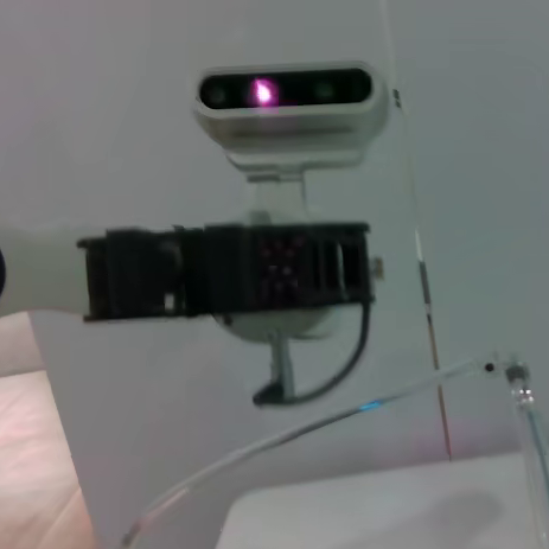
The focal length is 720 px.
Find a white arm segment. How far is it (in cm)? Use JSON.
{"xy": [45, 266], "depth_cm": 35.7}
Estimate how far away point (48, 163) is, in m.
0.674
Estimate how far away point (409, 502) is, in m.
0.680
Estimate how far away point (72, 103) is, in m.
0.664
